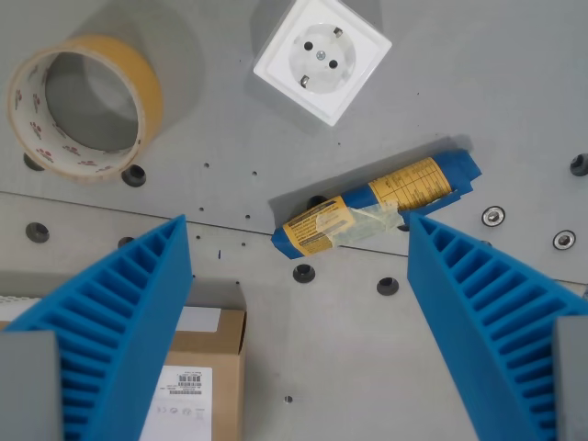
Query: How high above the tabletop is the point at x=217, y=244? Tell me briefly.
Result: Relative to the tabletop, the height of the point at x=217, y=244 is 0.000 metres.
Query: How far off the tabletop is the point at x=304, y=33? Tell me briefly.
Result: Relative to the tabletop, the height of the point at x=304, y=33 is 0.045 metres.
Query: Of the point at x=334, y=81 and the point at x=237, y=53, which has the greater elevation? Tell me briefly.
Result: Of the point at x=334, y=81 and the point at x=237, y=53, the point at x=334, y=81 is higher.
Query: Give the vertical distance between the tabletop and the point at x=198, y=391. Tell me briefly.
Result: Measured up from the tabletop, the point at x=198, y=391 is at 0.064 metres.
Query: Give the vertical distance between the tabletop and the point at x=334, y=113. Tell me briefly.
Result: Measured up from the tabletop, the point at x=334, y=113 is at 0.048 metres.
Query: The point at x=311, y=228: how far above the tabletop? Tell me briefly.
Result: Relative to the tabletop, the height of the point at x=311, y=228 is 0.030 metres.
